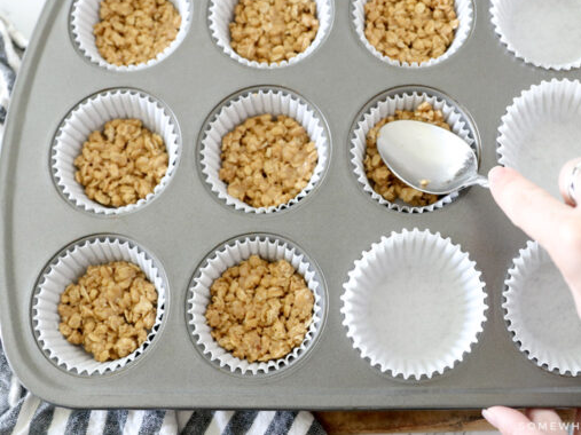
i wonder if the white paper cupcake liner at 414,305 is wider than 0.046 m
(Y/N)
Y
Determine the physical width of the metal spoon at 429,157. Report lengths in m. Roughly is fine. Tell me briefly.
Maybe 0.03 m.
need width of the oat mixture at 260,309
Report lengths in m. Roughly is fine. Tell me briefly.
roughly 0.05 m
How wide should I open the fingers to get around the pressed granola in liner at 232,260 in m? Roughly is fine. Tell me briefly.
Approximately 0.07 m.
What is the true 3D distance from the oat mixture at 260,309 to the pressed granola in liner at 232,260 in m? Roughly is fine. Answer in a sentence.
That's roughly 0.03 m.
